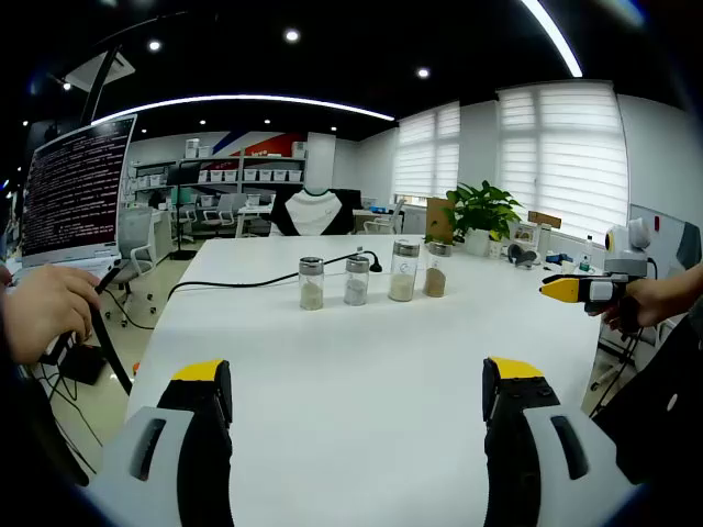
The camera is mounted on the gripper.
[INFO] distance camera to the point at x=359, y=167: 568 cm.
[INFO] the point at x=363, y=449 depth: 15 cm.
[INFO] the point at x=175, y=234 ↔ the point at x=515, y=212 distance: 553 cm.
[INFO] the point at x=363, y=449 → the point at x=435, y=181 length: 386 cm.
